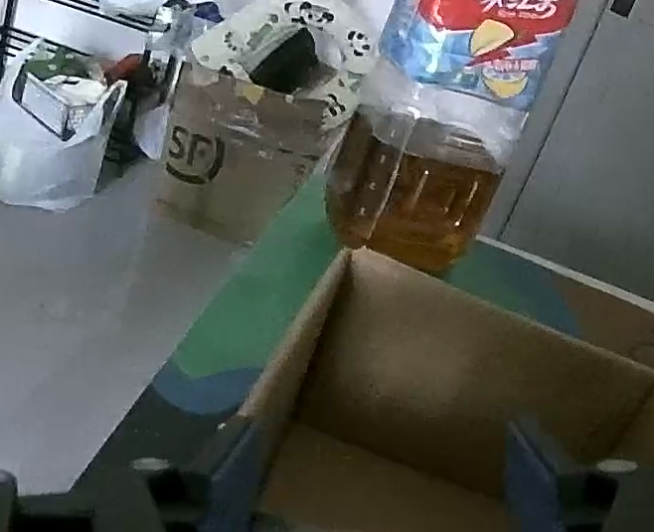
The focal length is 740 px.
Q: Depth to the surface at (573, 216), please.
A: Relative to the camera, the surface at (573, 216) sits at a depth of 6.5 feet.
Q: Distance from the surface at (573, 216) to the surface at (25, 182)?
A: The segment joining the surface at (25, 182) and the surface at (573, 216) has a length of 4.8 feet.
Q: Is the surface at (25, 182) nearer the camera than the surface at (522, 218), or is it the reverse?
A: Checking the surface at (25, 182) against the surface at (522, 218), the one with less depth is the surface at (25, 182).
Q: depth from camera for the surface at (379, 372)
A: The surface at (379, 372) lies at roughly 1.1 feet from the camera.
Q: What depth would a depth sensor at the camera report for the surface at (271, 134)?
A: Along the camera's viewing axis, the surface at (271, 134) is 5.7 feet out.
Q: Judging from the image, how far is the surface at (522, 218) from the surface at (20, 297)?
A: The straight-line distance between the surface at (522, 218) and the surface at (20, 297) is 4.4 feet.
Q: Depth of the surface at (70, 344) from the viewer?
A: In this image, the depth of the surface at (70, 344) is roughly 4.7 feet.
